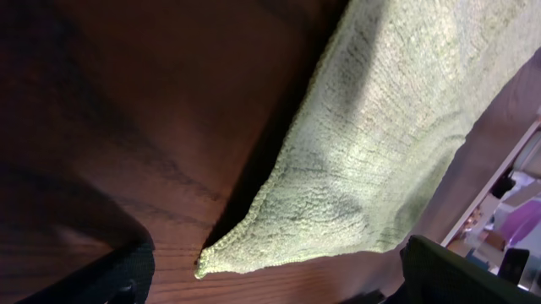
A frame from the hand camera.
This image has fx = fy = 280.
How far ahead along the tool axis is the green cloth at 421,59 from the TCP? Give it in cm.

About 8.8 cm along the axis.

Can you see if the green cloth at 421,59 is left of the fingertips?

no

